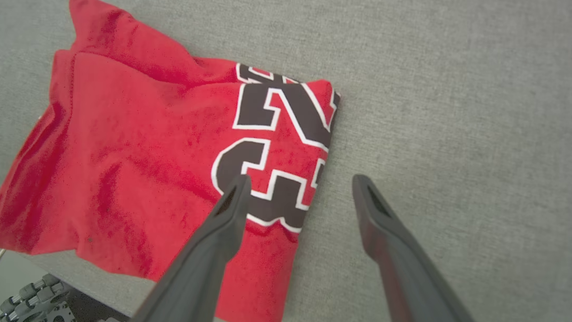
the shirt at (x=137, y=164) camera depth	6.9 inches
